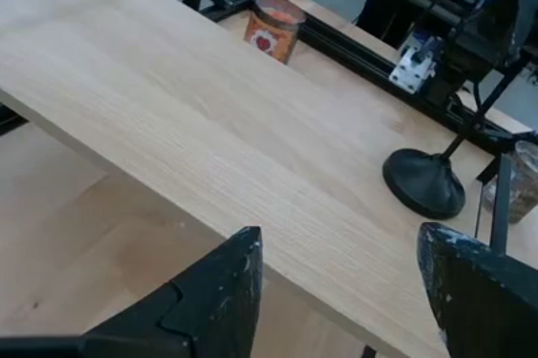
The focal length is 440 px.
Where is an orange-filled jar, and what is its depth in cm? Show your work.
Position in the image: (277, 18)
Opposite edges: (249, 17), (297, 35)
Apparent size = √((297 − 249)² + (35 − 17)²) = 51 px
True size ≈ 7.2 cm
Distance = focal length × true size / apparent size = 440 × 7.2 / 51 = 62.1 cm
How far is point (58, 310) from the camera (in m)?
0.32
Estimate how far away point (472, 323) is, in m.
0.08
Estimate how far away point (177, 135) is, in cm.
28.3
